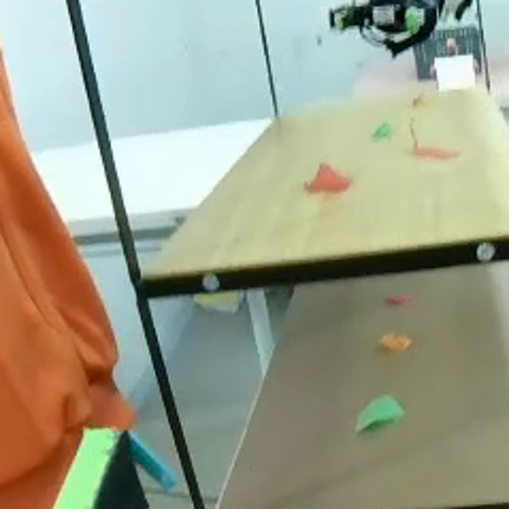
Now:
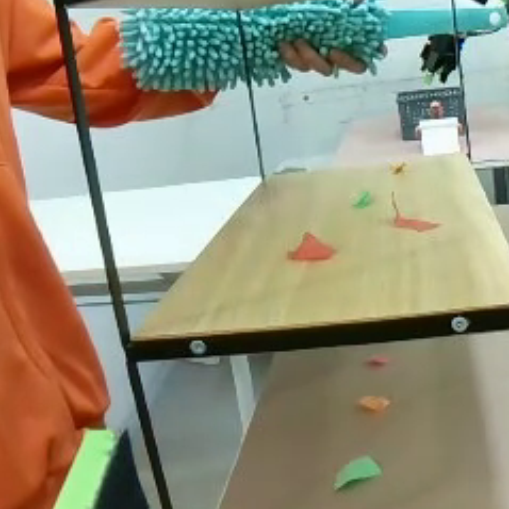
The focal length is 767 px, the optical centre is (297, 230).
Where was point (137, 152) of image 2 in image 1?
[146, 98]
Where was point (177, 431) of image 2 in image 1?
[197, 379]
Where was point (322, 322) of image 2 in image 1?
[340, 254]
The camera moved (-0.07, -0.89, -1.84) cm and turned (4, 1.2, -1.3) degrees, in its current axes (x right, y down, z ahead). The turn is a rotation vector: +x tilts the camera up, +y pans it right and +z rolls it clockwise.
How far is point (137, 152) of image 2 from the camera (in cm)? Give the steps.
In image 1: (146, 98)
Lens distortion: small
Without the rotation = (146, 98) rotated by (-4, -1.2, 1.3) degrees = (133, 149)
Parallax in x = 133 − 137 = -4 px, too small to triangulate
Estimated depth ≈ 307.0 cm
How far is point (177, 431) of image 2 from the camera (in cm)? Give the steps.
In image 1: (197, 379)
Lens distortion: too large to triangulate
Estimated depth ≈ 221.4 cm
